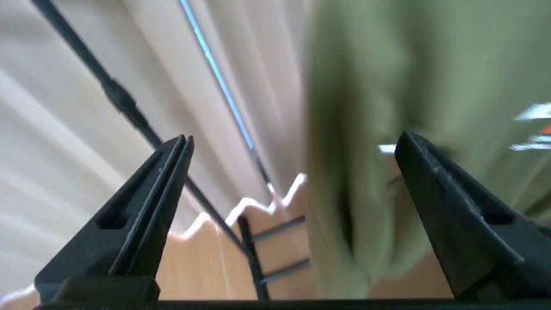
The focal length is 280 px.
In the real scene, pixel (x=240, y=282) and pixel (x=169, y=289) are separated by 30 centimeters, point to point.
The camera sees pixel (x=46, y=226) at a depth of 97 centimeters.
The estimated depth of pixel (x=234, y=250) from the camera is 114 centimeters.
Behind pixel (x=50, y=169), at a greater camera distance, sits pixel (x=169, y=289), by 29 centimeters.
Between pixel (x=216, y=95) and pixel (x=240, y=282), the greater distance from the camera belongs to pixel (x=240, y=282).
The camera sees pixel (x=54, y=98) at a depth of 65 centimeters.
